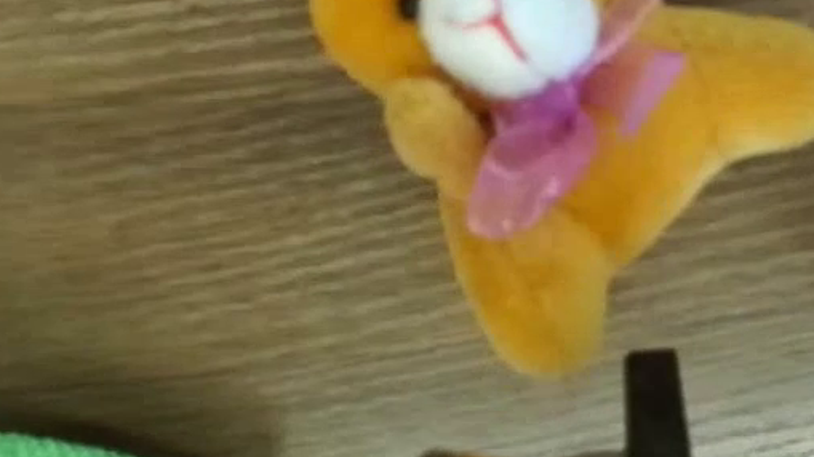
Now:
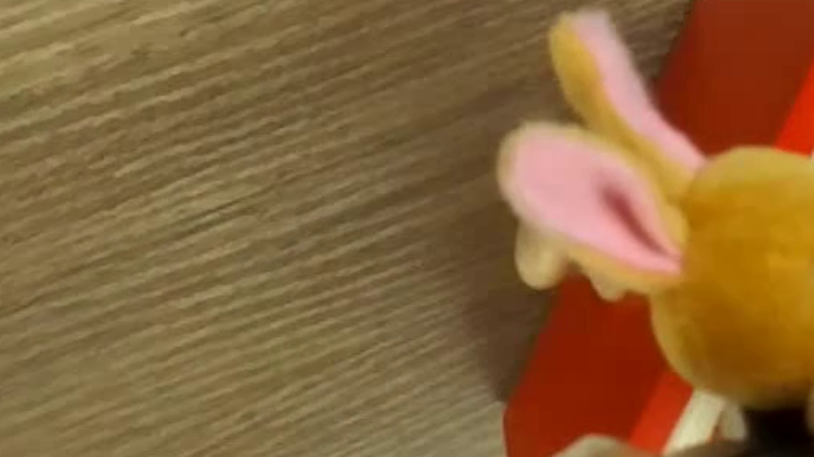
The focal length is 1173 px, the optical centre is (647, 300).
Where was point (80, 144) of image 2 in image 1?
out of view
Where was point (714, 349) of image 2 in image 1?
moved
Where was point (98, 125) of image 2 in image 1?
out of view
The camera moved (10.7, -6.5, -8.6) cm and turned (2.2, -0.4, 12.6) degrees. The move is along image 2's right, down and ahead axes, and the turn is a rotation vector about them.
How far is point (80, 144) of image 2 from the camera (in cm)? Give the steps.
Same point in image 1: out of view, so can't triangulate
Depth by eye: about 23.4 cm
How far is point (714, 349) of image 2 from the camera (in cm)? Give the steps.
Same point in image 1: it moved, so can't triangulate
Depth by eye: about 14.1 cm
